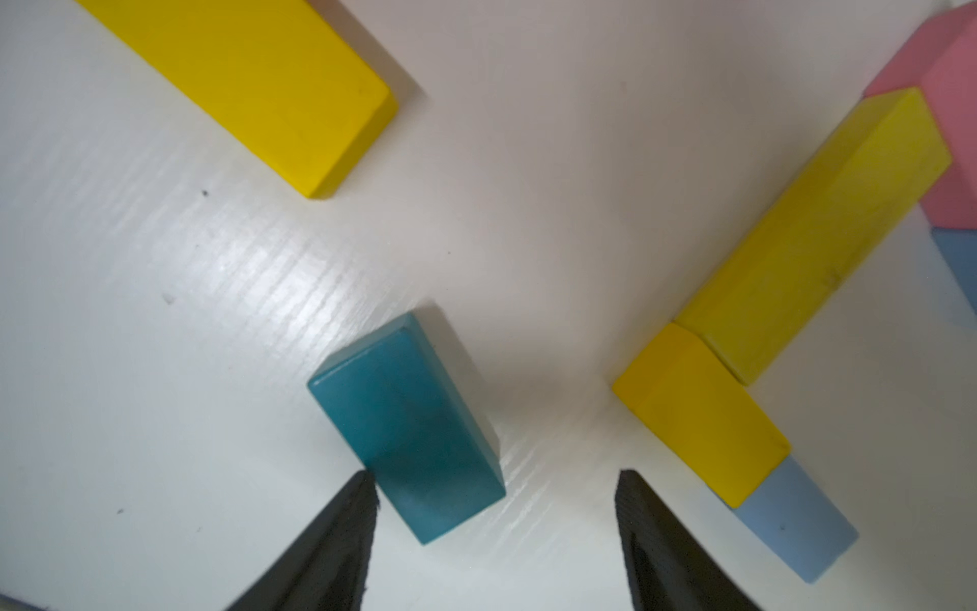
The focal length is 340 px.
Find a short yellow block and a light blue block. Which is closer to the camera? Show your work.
Short yellow block: at (697, 418), depth ~ 11.0 cm
Light blue block: at (793, 523), depth ~ 13.0 cm
Comparison: 11.0 < 13.0
Closer to the camera: short yellow block
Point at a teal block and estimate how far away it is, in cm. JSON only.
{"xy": [407, 423], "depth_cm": 9.3}
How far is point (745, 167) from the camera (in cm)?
11.0
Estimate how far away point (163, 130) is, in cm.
7.9
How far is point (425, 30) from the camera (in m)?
0.09
